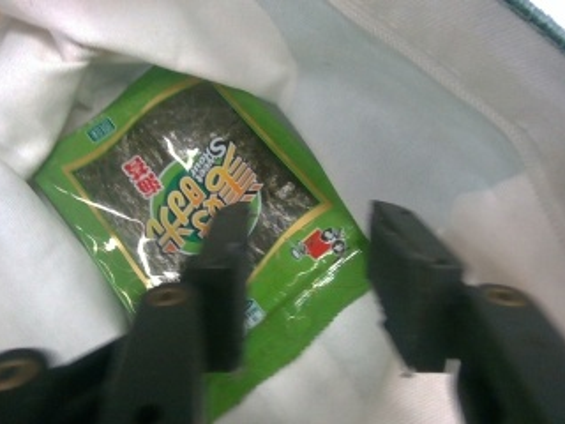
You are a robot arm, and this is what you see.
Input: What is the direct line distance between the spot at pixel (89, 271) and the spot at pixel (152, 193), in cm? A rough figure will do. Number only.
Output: 4
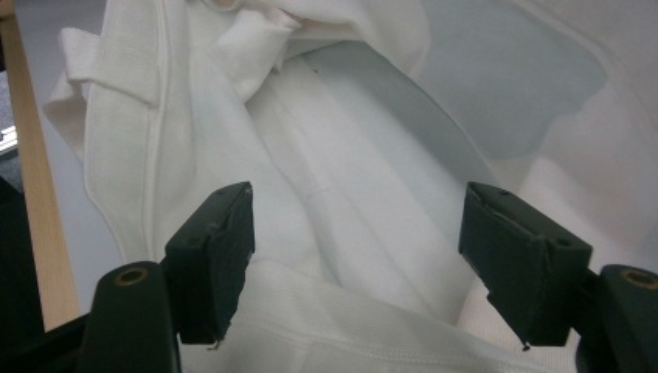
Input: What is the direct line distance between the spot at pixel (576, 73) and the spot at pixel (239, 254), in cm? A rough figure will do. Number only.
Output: 17
